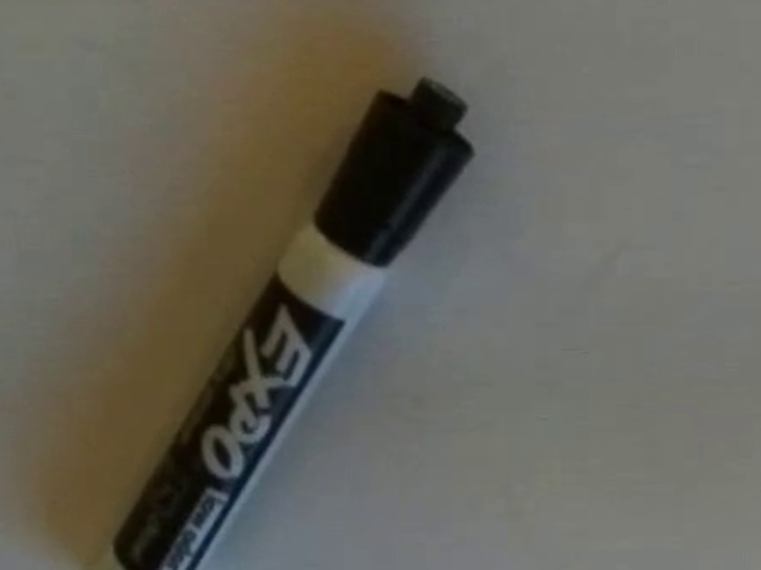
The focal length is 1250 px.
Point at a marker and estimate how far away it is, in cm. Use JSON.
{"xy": [406, 159], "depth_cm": 19.8}
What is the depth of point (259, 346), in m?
0.214
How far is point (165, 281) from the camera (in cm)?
22.9
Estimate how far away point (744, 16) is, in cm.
19.4
